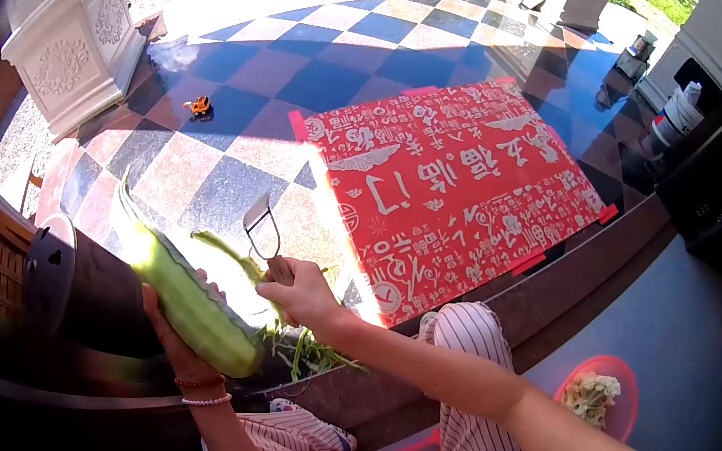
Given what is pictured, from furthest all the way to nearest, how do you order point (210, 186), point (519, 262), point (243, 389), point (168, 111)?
1. point (168, 111)
2. point (210, 186)
3. point (519, 262)
4. point (243, 389)

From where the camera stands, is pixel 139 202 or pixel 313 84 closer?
pixel 139 202

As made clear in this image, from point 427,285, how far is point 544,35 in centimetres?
232.2

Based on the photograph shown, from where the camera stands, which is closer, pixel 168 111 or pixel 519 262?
pixel 519 262

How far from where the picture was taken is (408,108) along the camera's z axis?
3.784 feet

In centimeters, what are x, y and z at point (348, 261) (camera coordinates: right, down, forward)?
(-3.5, 10.0, 86.5)

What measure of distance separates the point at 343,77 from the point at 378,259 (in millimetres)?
826

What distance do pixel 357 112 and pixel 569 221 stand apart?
90.7 centimetres

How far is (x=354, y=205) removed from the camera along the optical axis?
3.097 ft

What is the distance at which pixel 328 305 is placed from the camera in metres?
0.305

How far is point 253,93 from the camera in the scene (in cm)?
117.7

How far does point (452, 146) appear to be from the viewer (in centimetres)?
107.9

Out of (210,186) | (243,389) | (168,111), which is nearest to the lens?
(243,389)

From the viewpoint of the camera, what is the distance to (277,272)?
13.54 inches

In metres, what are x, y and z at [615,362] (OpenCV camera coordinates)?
(0.684, 0.409, 0.578)

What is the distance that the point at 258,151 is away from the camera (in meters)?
1.033

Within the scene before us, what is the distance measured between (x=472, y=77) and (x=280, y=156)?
973 millimetres

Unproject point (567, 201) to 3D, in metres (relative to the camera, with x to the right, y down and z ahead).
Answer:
(0.779, -0.085, 0.982)

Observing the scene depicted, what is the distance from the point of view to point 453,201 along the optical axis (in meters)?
0.955

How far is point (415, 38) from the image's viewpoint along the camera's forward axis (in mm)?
1406

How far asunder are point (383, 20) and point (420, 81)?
64.5 cm

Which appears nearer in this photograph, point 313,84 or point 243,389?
point 243,389

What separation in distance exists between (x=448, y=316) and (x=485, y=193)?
0.727 meters
